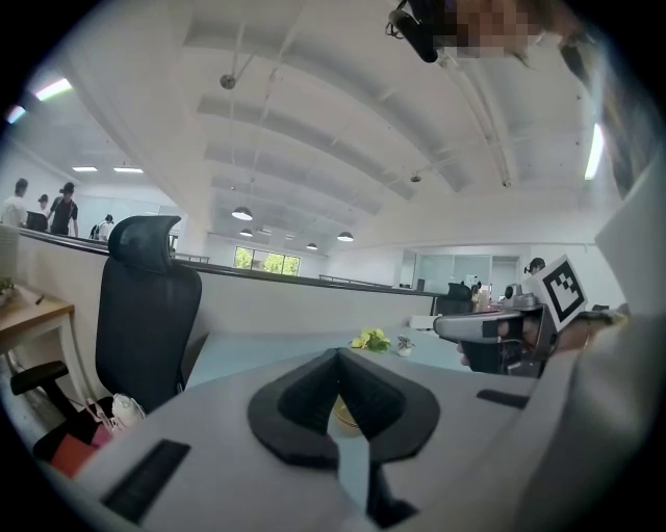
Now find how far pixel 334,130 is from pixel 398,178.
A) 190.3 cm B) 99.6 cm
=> A)
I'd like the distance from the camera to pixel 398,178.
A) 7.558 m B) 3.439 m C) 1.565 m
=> B)
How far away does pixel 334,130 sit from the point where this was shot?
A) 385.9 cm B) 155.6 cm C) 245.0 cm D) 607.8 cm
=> C)
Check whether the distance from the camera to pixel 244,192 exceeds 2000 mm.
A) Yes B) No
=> A)
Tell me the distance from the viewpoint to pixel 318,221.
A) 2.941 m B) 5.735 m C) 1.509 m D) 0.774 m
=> B)
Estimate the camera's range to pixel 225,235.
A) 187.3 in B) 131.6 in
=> A)
